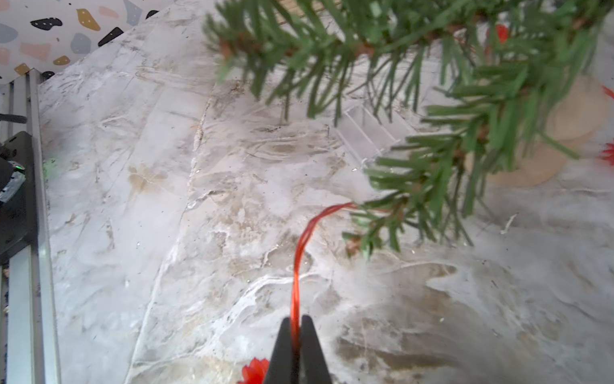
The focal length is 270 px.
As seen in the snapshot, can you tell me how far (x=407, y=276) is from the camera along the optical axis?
0.183m

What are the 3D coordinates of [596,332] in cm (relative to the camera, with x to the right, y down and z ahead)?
(15.3, 6.9, 15.3)

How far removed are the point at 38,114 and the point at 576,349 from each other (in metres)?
0.632

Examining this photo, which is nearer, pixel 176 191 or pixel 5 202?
pixel 176 191

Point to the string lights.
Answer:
(295, 272)

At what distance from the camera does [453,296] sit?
173mm

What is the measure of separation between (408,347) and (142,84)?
425 mm

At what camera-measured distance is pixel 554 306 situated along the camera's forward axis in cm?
16.1

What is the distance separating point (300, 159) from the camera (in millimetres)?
247

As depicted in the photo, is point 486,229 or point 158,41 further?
point 158,41

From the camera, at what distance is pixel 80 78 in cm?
42.1

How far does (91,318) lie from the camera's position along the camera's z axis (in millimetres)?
215

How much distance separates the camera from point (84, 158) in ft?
1.041

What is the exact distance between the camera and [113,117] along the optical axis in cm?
34.6

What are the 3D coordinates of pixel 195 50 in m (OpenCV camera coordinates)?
(-0.166, -0.197, 0.385)

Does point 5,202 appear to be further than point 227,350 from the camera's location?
Yes

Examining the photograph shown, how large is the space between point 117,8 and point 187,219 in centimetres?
52.2

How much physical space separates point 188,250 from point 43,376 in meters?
0.130
